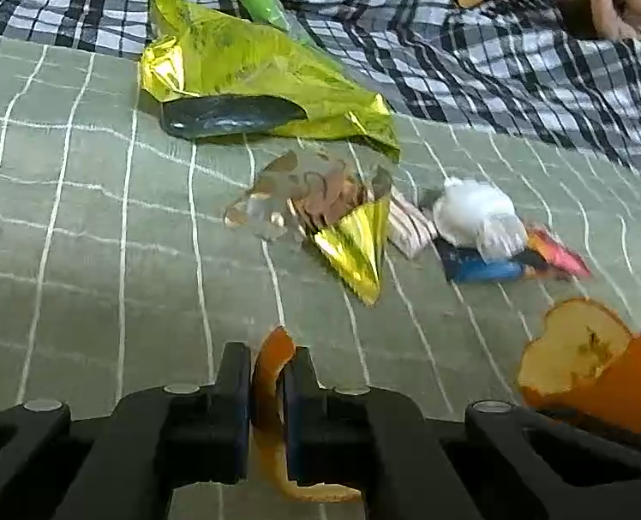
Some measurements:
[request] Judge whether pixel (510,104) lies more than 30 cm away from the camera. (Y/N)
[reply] Y.
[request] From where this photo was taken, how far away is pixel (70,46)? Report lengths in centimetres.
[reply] 36.5 cm.
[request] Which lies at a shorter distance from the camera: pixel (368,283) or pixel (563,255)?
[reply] Pixel (368,283).
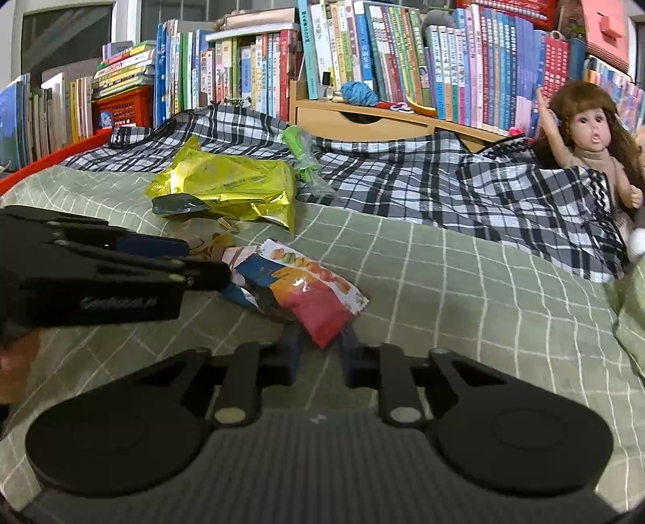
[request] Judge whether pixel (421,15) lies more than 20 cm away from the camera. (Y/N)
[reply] Y.
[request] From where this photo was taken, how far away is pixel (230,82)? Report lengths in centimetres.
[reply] 54.0 cm.
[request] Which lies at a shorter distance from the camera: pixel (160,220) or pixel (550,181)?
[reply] Pixel (160,220).
